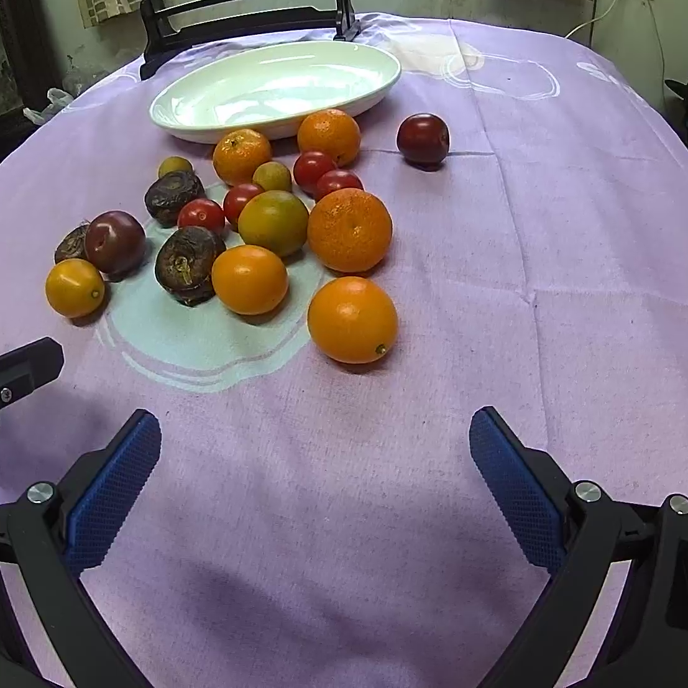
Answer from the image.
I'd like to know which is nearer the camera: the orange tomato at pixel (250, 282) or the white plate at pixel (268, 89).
the orange tomato
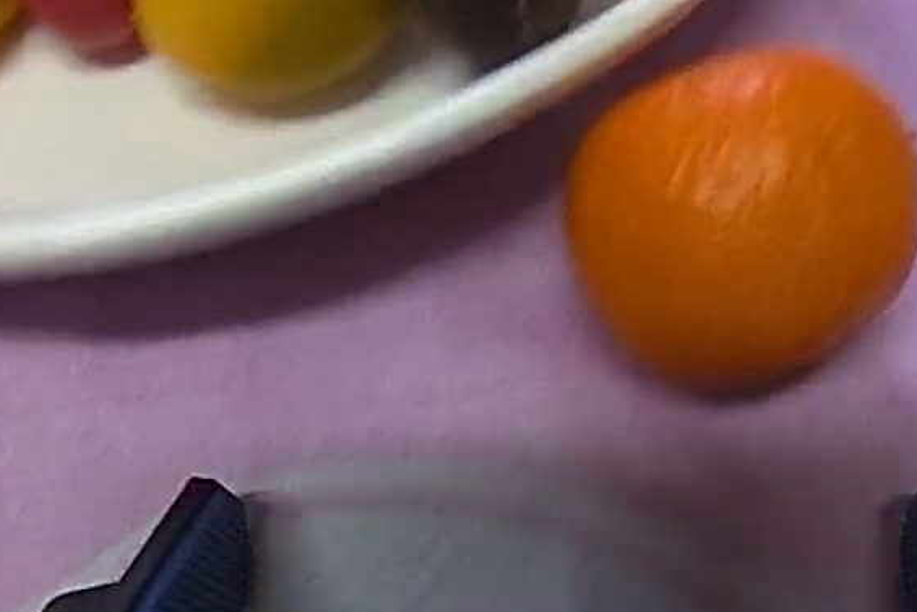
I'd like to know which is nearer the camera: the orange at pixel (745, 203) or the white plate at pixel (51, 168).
the orange
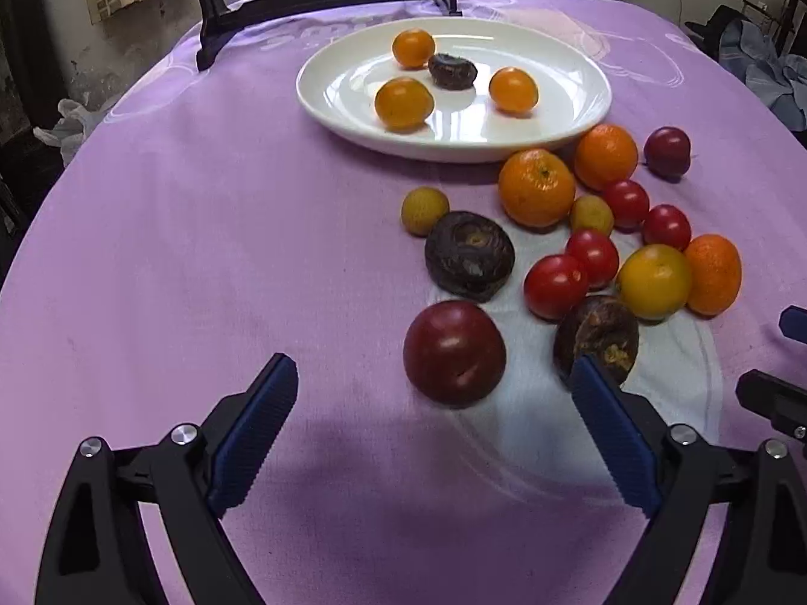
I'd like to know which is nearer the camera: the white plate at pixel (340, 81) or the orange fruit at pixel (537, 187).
the orange fruit
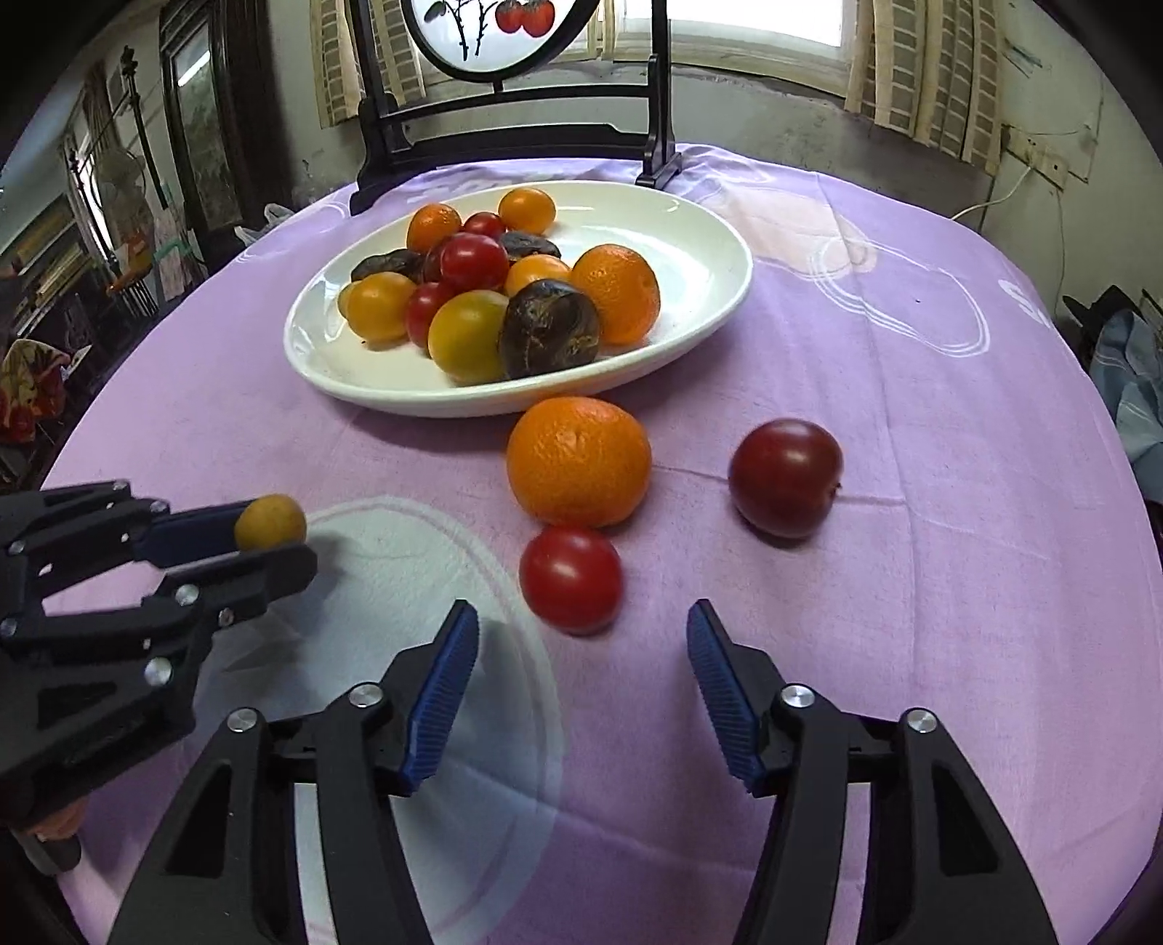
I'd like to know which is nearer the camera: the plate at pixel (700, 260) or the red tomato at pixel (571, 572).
the red tomato
